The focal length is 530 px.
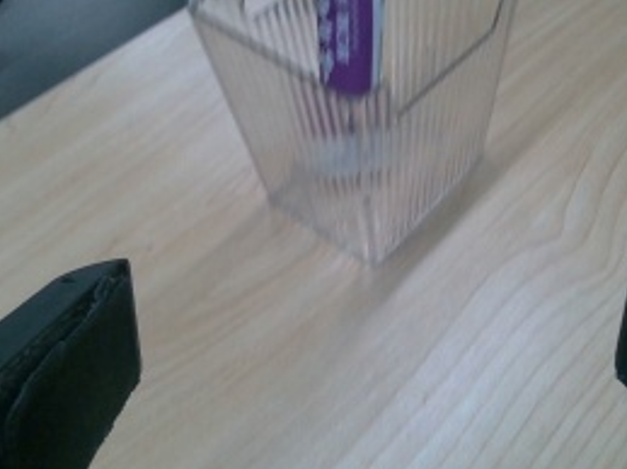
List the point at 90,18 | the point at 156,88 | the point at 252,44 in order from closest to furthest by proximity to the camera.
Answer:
the point at 252,44
the point at 156,88
the point at 90,18

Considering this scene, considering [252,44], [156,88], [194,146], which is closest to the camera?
[252,44]

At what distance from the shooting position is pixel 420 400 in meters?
0.216

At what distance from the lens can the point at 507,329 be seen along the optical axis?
22.9cm

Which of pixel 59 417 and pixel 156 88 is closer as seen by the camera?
pixel 59 417

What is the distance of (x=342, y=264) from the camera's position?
26.3cm

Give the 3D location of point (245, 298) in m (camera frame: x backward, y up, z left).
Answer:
(-0.259, -0.032, 0.033)

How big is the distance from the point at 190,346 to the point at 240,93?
118 mm

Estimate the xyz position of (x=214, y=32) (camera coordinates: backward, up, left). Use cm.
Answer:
(-20.4, 7.7, 3.8)

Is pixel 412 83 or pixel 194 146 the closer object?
pixel 412 83

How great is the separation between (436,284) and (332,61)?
0.116 metres

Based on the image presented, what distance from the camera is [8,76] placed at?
1.535m

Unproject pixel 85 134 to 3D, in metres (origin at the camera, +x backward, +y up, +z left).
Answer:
(-0.354, 0.067, 0.152)

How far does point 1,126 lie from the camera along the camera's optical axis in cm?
37.4

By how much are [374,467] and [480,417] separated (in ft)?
0.156

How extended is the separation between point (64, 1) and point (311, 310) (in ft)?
6.285

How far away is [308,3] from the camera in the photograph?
0.254 m

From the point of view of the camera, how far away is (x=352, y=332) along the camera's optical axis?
0.239 meters

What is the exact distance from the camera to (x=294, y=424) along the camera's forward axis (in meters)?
0.218

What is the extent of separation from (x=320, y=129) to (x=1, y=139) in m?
0.275

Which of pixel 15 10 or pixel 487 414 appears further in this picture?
pixel 15 10

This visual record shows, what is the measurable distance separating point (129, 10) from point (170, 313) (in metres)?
1.667

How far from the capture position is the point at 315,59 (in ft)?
0.900
